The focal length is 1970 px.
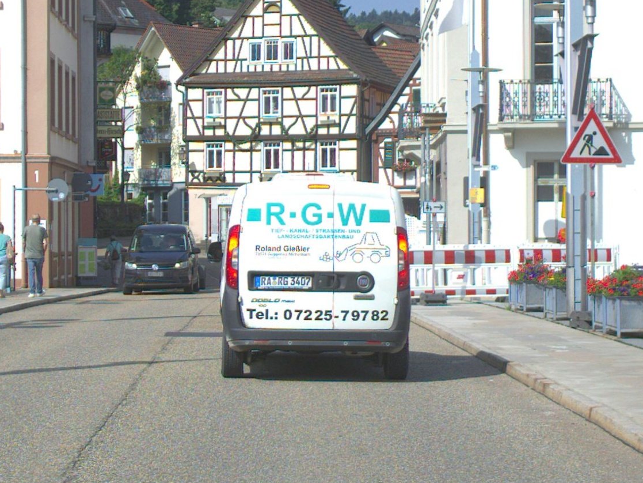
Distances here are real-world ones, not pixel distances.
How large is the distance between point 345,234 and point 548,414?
318cm

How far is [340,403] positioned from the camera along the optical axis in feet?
52.5

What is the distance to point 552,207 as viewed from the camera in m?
43.0

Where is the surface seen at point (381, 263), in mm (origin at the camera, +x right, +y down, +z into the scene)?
(537, 192, 17818)

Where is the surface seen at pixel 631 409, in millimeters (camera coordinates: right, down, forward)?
(2300, 1234, 14738)

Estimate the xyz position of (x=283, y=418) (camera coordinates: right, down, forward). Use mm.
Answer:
(-285, 1319, 14822)

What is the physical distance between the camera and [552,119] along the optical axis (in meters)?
43.1

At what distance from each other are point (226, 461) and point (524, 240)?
31.3 meters

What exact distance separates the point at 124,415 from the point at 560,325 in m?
12.9

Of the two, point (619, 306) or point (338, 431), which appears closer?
point (338, 431)

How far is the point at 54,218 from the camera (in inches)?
2074

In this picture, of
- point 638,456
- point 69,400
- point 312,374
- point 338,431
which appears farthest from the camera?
point 312,374

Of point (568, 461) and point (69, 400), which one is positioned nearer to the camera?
point (568, 461)

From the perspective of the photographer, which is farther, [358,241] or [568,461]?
[358,241]

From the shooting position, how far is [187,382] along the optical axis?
58.8ft

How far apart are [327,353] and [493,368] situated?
7.41 feet

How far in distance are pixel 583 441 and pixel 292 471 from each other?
8.78 feet

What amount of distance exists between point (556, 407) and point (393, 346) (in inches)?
85.0

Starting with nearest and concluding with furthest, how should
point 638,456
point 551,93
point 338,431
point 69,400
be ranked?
point 638,456
point 338,431
point 69,400
point 551,93

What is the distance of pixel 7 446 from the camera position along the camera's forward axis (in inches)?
504

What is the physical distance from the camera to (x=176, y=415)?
1504cm

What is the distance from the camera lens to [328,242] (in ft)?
58.5

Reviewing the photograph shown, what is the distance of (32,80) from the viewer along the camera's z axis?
52668 mm
